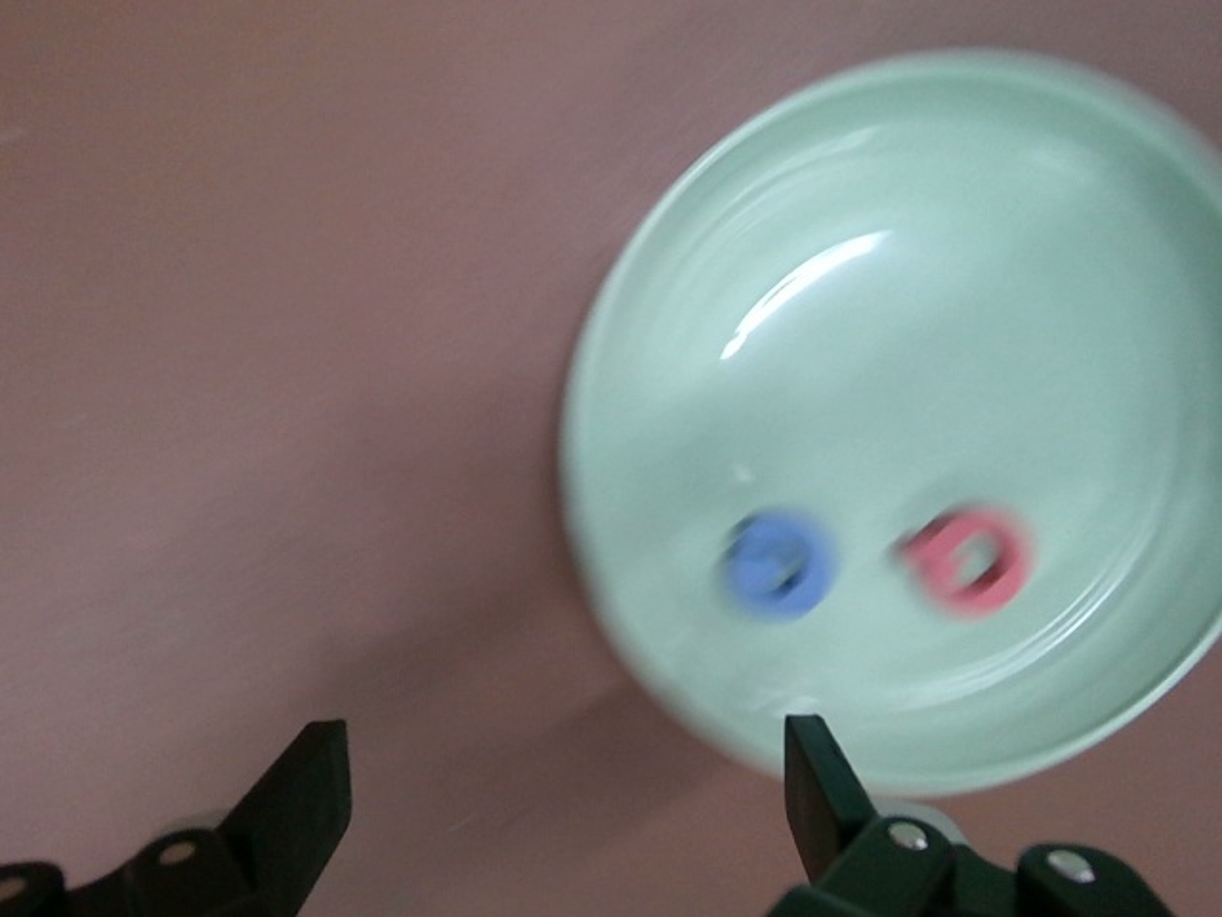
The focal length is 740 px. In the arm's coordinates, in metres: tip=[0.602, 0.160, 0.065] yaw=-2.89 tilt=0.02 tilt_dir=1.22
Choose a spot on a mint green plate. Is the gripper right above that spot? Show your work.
Mint green plate: pixel (927, 295)
Going straight down, the gripper lands at: (581, 626)
Gap right in the picture: about 0.101 m
Gap up in the picture: about 0.100 m
Picture right, in the arm's axes = (cos(yaw), sin(yaw)) = (cos(-2.89), sin(-2.89)) = (-0.969, -0.249)
Picture up, in the arm's axes = (-sin(yaw), cos(yaw)) = (0.249, -0.969)
Move = gap right * picture right + gap up * picture up = 0.101 * (-0.969, -0.249) + 0.100 * (0.249, -0.969) = (-0.073, -0.122) m
New position = tip + move = (0.602, 0.160) + (-0.073, -0.122) = (0.529, 0.038) m
Length of the move = sqrt((-0.073)^2 + (-0.122)^2) = 0.142 m
Lined up (within 0.02 m)? 0.142 >= 0.02, so no
